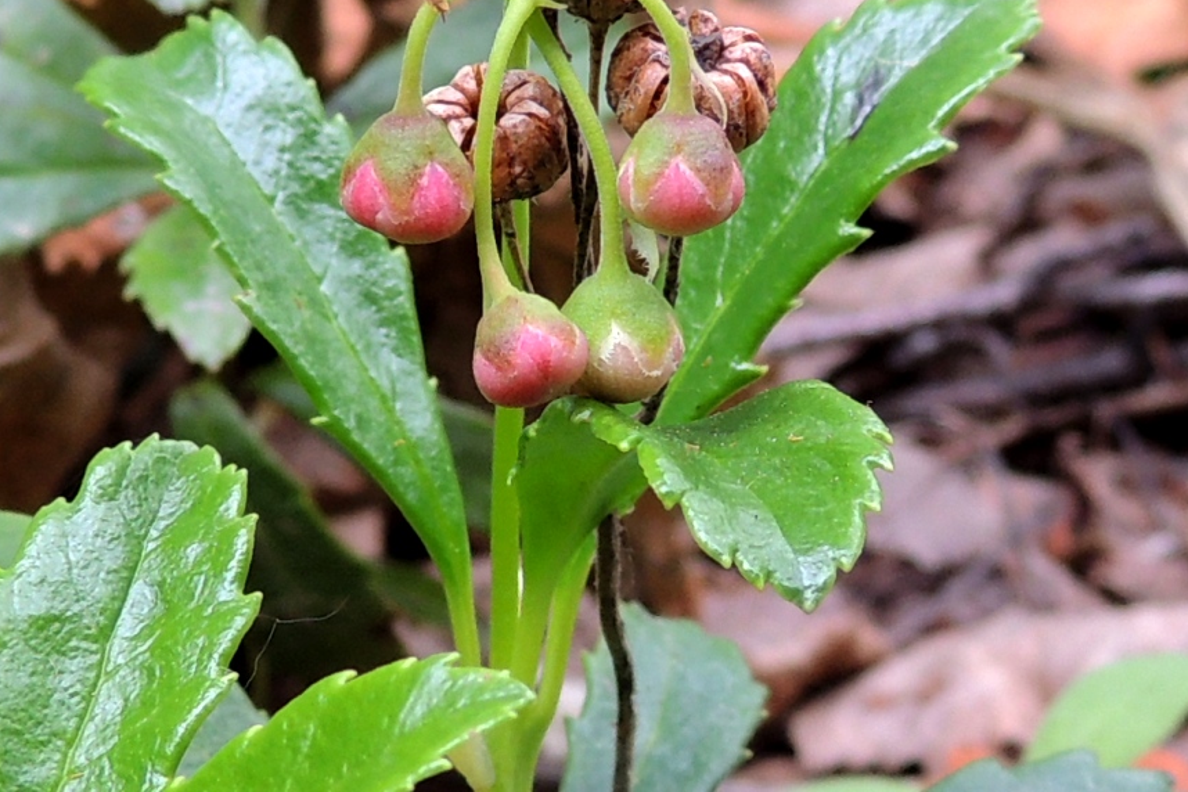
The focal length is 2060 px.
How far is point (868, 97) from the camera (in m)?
0.10
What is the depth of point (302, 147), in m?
0.10
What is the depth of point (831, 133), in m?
0.10
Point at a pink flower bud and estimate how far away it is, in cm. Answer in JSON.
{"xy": [526, 352], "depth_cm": 7.9}
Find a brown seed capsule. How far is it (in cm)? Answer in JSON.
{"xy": [713, 89], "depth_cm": 8.3}
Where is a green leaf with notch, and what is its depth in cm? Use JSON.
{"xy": [298, 254], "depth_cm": 9.5}
